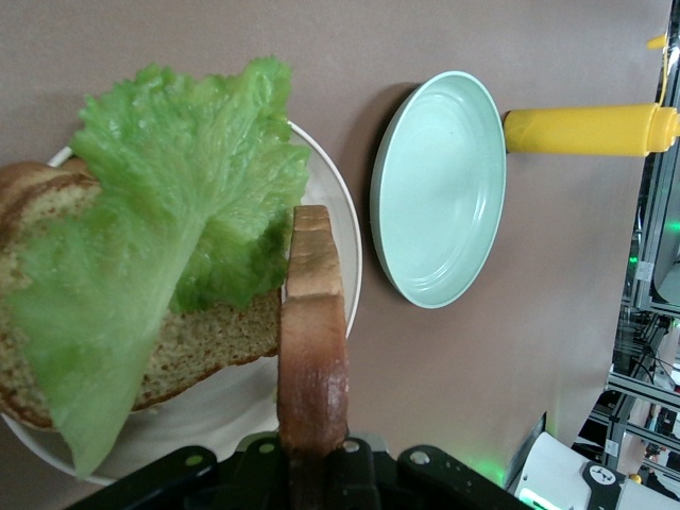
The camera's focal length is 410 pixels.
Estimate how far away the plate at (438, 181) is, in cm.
34.4
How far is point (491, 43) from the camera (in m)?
0.412
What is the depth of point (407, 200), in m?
0.350
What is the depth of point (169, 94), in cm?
16.5
